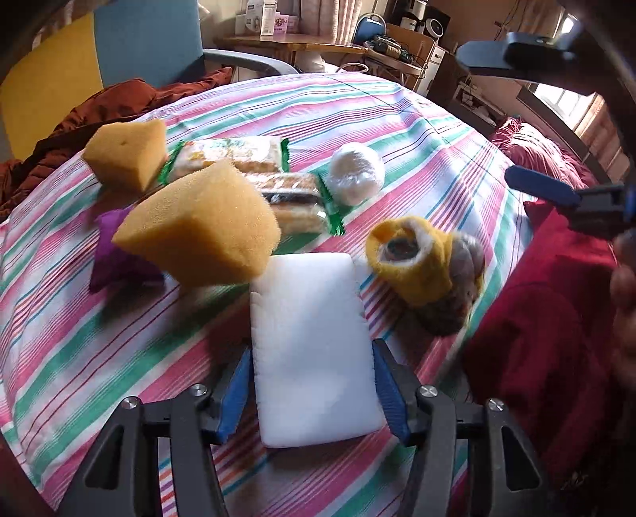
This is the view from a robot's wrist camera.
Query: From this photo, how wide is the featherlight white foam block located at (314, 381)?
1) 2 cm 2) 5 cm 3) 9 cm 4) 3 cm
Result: 2) 5 cm
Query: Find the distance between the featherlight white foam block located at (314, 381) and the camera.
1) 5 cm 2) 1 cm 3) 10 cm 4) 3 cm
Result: 3) 10 cm
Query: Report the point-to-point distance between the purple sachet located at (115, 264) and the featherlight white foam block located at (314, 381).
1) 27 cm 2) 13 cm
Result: 2) 13 cm
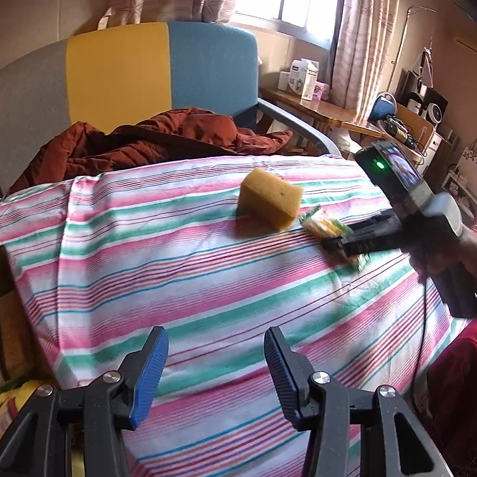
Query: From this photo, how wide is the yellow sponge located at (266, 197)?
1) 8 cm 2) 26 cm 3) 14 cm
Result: 1) 8 cm
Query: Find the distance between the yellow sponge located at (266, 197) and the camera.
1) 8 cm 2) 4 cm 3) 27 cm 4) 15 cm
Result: 3) 27 cm
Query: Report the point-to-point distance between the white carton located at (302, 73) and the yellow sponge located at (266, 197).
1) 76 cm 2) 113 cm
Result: 2) 113 cm
